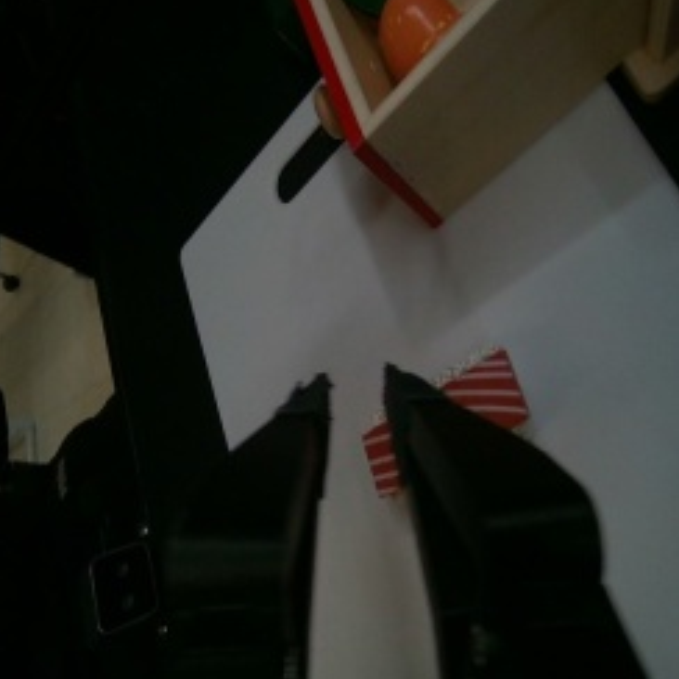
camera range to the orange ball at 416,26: 0.21 meters
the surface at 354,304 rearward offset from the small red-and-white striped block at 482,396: 0.07 meters
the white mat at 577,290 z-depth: 0.19 meters
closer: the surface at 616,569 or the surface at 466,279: the surface at 616,569
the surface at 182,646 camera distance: 0.07 meters
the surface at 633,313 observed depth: 0.18 meters
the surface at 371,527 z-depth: 0.23 meters
